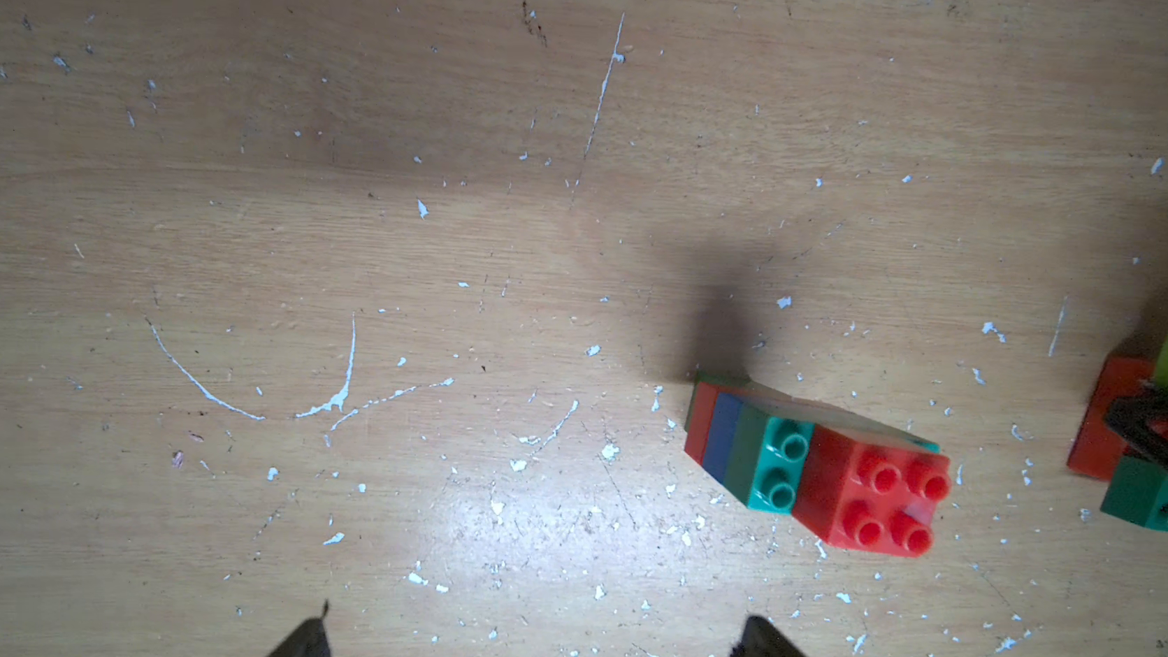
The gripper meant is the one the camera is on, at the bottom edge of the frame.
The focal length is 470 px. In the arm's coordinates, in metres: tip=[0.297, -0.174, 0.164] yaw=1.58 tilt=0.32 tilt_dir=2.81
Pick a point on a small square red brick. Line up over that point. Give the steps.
Small square red brick: at (872, 489)
Going straight down, the gripper lands at: (485, 420)
Offset right in the picture ≈ 0.108 m
Offset up in the picture ≈ 0.010 m (measured parallel to the ground, though from here the point appears below the landing spot)
Picture right, in the arm's axes = (cos(yaw), sin(yaw)) = (cos(1.58), sin(1.58)) = (-0.009, 1.000)
Picture up, in the arm's axes = (-sin(yaw), cos(yaw)) = (-1.000, -0.009)
Move = offset right * picture right + offset up * picture up = 0.108 * (-0.009, 1.000) + 0.010 * (-1.000, -0.009) = (-0.011, 0.108) m
New position = tip + move = (0.297, -0.174) + (-0.011, 0.108) = (0.286, -0.066) m
Distance to move = sqrt((-0.011)^2 + 0.108^2) = 0.109 m
Lined up before moving (within 0.02 m)? 0.109 >= 0.02, so no
